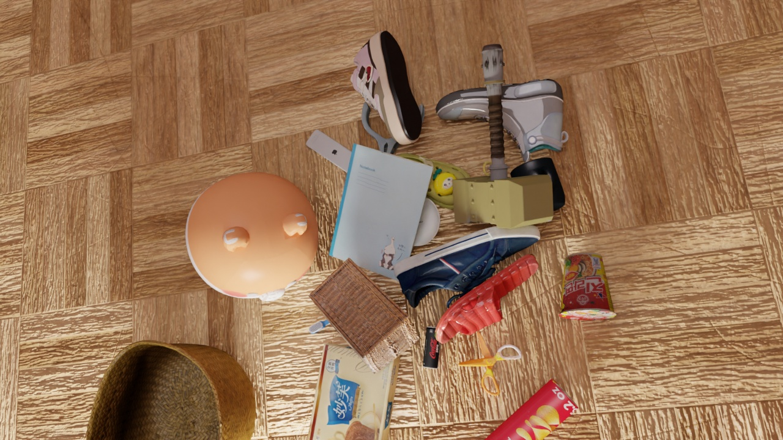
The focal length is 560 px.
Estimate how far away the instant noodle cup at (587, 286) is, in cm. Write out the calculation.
Edges: (585, 253), (585, 320)
Real span across the line of sight: about 12.5 cm
Span in pixels = 320 - 253 = 67 px
Distance from the camera = focal length * real span / span in pixels = 560 * 12.5 / 67 = 104.5 cm
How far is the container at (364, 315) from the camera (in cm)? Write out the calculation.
Edges: (329, 275), (400, 354)
Real span across the line of sight: about 20.7 cm
Span in pixels = sqrt((400 - 329)^2 + (354 - 275)^2) = 106 px
Distance from the camera = focal length * real span / span in pixels = 560 * 20.7 / 106 = 109.4 cm
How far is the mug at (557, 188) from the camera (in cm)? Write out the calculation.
Edges: (515, 167), (564, 205)
Real span across the line of sight: about 11.9 cm
Span in pixels = sqrt((564 - 515)^2 + (205 - 167)^2) = 62 px
Distance from the camera = focal length * real span / span in pixels = 560 * 11.9 / 62 = 107.5 cm
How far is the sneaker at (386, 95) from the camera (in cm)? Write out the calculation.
Edges: (373, 35), (410, 143)
Real span across the line of sight: about 24.6 cm
Span in pixels = sqrt((410 - 373)^2 + (143 - 35)^2) = 114 px
Distance from the camera = focal length * real span / span in pixels = 560 * 24.6 / 114 = 120.8 cm
